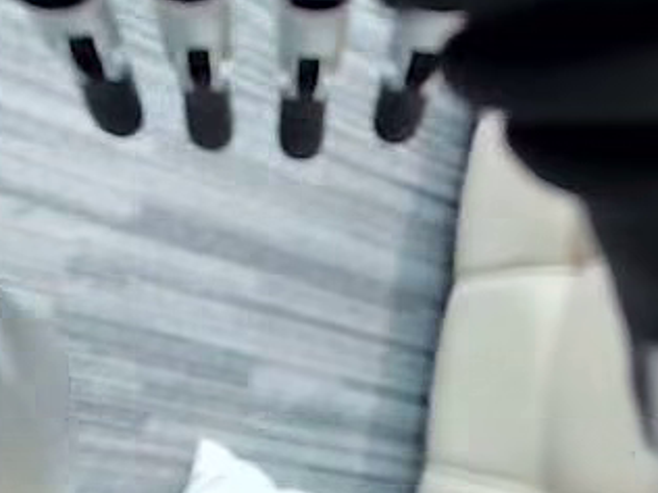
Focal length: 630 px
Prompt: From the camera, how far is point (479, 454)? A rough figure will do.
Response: Point (479, 454) sits about 63 cm away.

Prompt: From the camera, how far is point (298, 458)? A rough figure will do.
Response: Point (298, 458) sits about 62 cm away.

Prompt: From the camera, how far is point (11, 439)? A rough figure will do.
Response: Point (11, 439) sits about 17 cm away.

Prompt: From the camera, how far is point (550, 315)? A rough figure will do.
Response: Point (550, 315) sits about 62 cm away.

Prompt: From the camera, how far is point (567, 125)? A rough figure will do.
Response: Point (567, 125) sits about 7 cm away.

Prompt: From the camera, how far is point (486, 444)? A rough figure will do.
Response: Point (486, 444) sits about 63 cm away.

